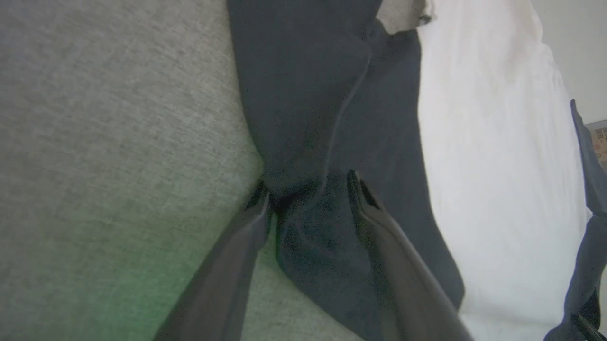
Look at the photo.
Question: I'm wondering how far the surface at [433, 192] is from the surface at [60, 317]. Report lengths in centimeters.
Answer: 18.8 cm.

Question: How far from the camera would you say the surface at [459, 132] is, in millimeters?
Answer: 164 mm.

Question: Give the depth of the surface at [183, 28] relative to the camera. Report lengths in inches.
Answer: 3.9 in.

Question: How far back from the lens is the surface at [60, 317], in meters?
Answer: 0.074 m.

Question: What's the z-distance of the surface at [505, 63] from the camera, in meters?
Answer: 0.200 m.

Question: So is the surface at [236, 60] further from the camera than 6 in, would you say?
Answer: Nope.

